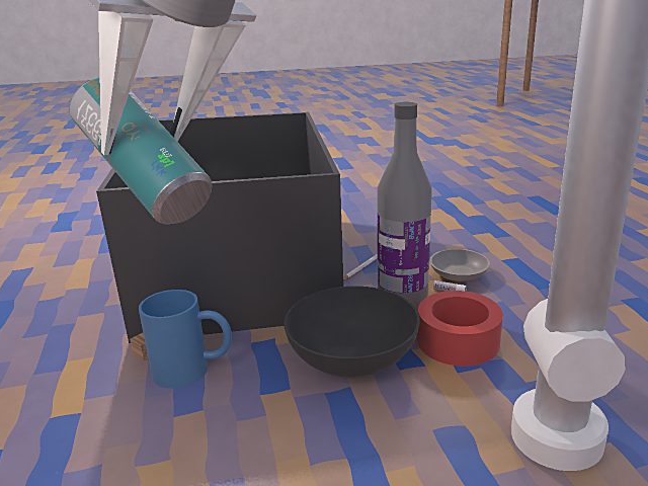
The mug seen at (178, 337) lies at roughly 69.8 centimeters from the camera.
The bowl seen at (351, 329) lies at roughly 80.6 centimeters from the camera.
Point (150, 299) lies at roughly 73.0 centimeters from the camera.
